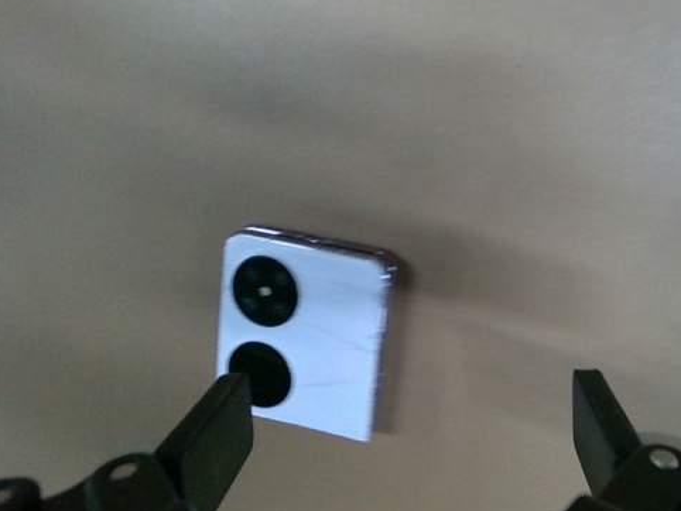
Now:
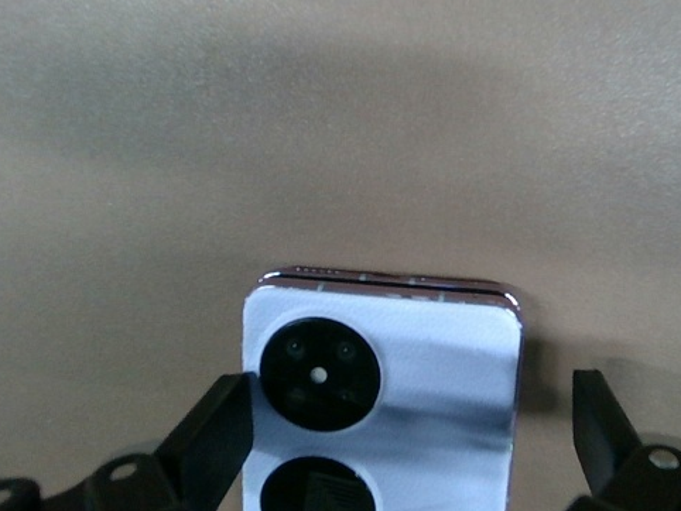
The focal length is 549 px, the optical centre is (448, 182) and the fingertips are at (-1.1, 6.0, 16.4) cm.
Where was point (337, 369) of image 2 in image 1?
[275, 289]
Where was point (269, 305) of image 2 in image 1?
[240, 245]
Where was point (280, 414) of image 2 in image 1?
[239, 312]
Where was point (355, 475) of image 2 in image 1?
[280, 355]
